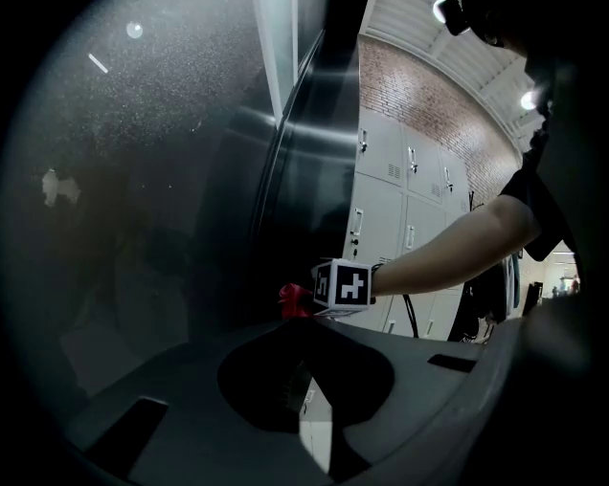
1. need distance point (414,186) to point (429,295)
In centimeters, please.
Roughly 56.0 centimeters.
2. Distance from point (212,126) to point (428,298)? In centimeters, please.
Roughly 94.9 centimeters.
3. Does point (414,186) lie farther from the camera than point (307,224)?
Yes.
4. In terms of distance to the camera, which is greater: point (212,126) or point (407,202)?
Point (407,202).
